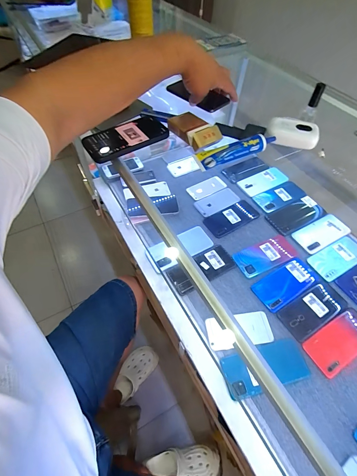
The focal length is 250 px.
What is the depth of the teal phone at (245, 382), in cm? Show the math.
Edge pixels: (225, 381), (303, 355)
Real size parallel to the image plane ≈ 16.0 cm
Size in the image = sqrt((303 - 225)^2 + (381 - 355)^2) = 82 px
Distance = focal length * real size / size in the image = 250 * 16.0 / 82 = 48.8 cm
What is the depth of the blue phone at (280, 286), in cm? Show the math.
Edge pixels: (260, 301), (308, 267)
Real size parallel to the image plane ≈ 13.9 cm
Size in the image = sqrt((308 - 260)^2 + (301 - 267)^2) = 59 px
Distance = focal length * real size / size in the image = 250 * 13.9 / 59 = 58.9 cm
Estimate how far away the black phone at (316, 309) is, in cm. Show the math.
Edge pixels: (287, 330), (337, 293)
Real size parallel to the image plane ≈ 13.9 cm
Size in the image = sqrt((337 - 287)^2 + (330 - 293)^2) = 62 px
Distance = focal length * real size / size in the image = 250 * 13.9 / 62 = 56.0 cm
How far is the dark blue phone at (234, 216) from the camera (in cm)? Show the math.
Edge pixels: (208, 230), (253, 207)
Real size parallel to the image plane ≈ 14.1 cm
Size in the image = sqrt((253 - 208)^2 + (230 - 207)^2) = 51 px
Distance = focal length * real size / size in the image = 250 * 14.1 / 51 = 69.1 cm
